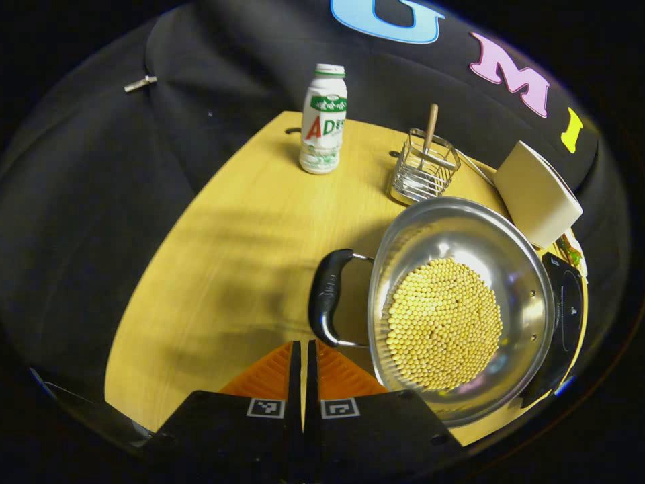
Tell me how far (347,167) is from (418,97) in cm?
41.4

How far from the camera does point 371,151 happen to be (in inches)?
15.58

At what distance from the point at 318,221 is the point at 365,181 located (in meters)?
0.125

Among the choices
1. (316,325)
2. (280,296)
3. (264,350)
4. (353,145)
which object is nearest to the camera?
(316,325)

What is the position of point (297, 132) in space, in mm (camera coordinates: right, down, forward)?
(-47, -258, 398)

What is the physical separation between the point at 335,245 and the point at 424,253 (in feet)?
0.350

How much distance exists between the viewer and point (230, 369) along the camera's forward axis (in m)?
0.149

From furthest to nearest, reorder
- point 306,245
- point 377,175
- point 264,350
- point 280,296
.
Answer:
point 377,175 → point 306,245 → point 280,296 → point 264,350

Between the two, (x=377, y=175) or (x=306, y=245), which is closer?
(x=306, y=245)

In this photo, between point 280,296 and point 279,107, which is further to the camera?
point 279,107

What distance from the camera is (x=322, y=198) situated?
291 millimetres

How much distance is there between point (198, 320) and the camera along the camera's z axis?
170mm

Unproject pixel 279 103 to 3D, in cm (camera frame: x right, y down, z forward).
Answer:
(-11.1, -43.9, 48.2)

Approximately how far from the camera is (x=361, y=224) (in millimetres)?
273

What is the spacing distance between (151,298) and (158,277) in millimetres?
28

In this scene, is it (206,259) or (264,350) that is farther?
(206,259)

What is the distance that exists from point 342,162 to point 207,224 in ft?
0.808

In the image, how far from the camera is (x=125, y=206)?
39.1 cm

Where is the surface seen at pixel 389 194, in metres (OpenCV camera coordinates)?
(0.104, -0.083, 0.319)

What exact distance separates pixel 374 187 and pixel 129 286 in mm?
736

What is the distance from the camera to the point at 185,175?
1.736 feet

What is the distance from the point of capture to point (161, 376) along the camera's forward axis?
0.123m

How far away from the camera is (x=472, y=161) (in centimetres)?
47.2
